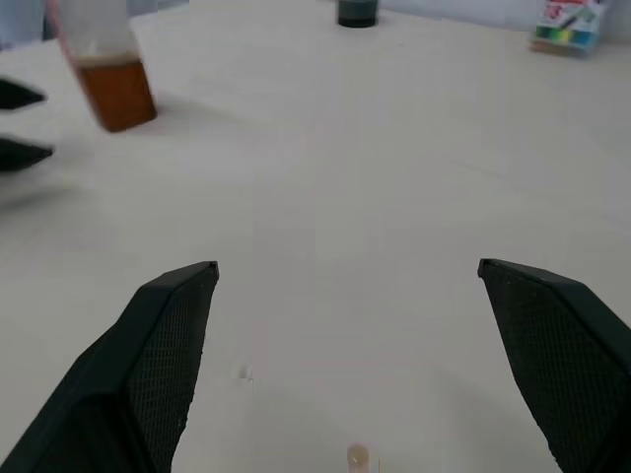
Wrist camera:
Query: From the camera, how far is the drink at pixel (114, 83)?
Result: Approx. 35 centimeters.
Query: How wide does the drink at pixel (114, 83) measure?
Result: Approx. 5 centimeters.
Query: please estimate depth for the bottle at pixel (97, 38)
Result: Approx. 33 centimeters.
